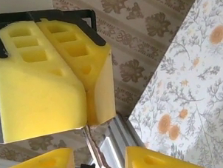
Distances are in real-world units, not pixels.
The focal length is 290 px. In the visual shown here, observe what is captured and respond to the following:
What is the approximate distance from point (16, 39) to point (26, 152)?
727 millimetres

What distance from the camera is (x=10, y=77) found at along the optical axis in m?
0.104

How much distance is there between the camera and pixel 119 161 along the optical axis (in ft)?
2.277

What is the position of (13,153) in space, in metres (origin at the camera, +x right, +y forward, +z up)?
(-0.264, 0.786, -0.185)

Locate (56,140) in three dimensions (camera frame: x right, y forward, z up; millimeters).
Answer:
(-152, 808, -153)

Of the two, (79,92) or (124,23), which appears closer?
(79,92)

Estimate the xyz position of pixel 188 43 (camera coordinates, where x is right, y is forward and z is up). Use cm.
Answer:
(16.7, 62.8, 8.7)

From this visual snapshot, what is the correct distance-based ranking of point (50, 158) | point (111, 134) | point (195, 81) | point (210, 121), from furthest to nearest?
point (111, 134) → point (195, 81) → point (210, 121) → point (50, 158)

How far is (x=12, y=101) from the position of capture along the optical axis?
0.349 feet

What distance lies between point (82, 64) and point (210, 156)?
1.316 ft

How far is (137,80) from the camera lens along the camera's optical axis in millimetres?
803

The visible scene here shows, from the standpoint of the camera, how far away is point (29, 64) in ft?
0.346

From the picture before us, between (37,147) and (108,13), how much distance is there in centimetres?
40.9

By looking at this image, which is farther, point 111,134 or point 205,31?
point 111,134

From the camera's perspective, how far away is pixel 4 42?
118 millimetres

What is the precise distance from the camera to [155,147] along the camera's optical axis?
1.952ft

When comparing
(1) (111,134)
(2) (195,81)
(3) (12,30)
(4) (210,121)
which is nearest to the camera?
(3) (12,30)

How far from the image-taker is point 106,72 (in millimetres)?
116

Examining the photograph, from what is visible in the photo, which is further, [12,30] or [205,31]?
[205,31]

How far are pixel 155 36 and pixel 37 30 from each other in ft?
2.176

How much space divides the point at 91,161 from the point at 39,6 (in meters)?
0.731

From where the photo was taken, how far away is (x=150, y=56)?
2.578 ft

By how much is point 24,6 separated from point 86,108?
0.314ft
